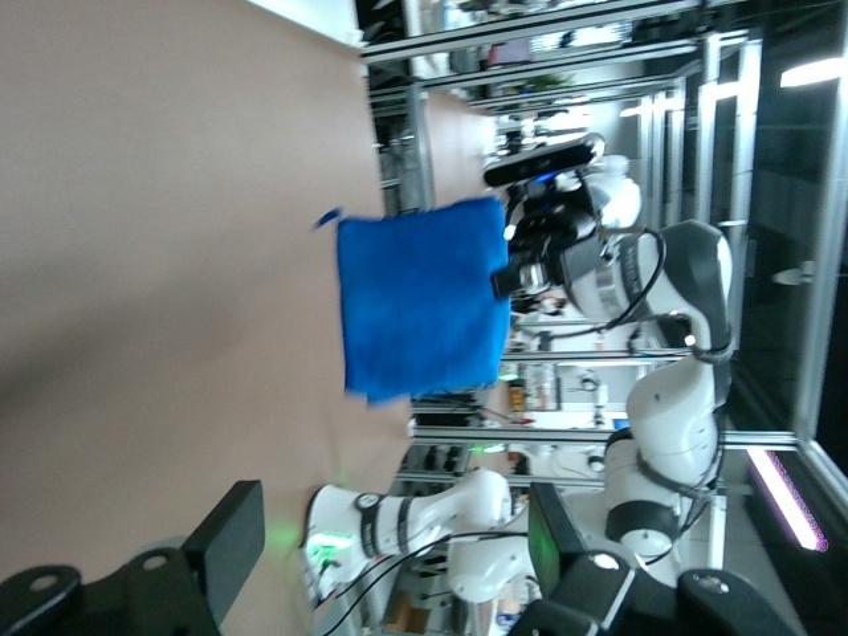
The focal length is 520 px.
Question: State the gripper-frame displacement from the fingertips to the cloth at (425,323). Answer in centimeters. Digits only. Use signs: + is right and up and forward.
Answer: (0.8, 3.6, 29.4)

